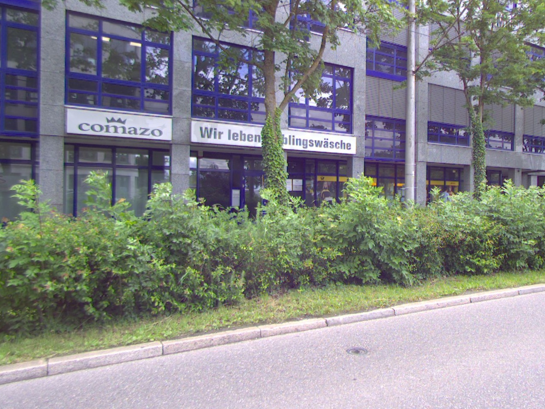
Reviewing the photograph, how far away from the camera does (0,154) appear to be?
15.4 meters

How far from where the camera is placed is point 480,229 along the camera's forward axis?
754cm

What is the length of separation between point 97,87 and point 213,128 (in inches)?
148

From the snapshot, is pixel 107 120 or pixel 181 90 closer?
pixel 107 120

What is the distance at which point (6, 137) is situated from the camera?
15.1 meters

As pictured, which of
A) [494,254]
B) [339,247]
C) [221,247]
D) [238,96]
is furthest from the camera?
[238,96]

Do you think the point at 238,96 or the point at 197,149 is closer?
the point at 238,96

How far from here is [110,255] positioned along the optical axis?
4663 millimetres

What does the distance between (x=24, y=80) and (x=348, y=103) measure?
11.5 m

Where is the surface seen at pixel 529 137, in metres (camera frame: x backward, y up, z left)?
(-22.91, 3.78, -15.20)

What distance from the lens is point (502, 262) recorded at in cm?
767

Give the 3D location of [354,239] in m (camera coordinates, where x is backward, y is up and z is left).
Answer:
(-6.39, -0.52, -1.29)

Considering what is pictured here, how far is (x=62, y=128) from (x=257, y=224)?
388 inches

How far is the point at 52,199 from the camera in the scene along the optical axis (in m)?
13.4

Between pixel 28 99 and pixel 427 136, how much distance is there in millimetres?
16257

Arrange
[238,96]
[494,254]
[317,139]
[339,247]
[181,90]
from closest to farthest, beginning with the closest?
[339,247] < [494,254] < [181,90] < [238,96] < [317,139]

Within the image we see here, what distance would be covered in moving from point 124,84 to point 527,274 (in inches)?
503

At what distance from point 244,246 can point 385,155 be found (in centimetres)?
1501

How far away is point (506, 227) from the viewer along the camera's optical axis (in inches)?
299

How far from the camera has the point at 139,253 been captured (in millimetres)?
4874

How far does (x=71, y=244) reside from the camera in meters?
4.66

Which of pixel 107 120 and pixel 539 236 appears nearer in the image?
pixel 539 236

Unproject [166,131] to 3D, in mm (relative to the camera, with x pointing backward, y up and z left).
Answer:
(-14387, 2356, 3504)
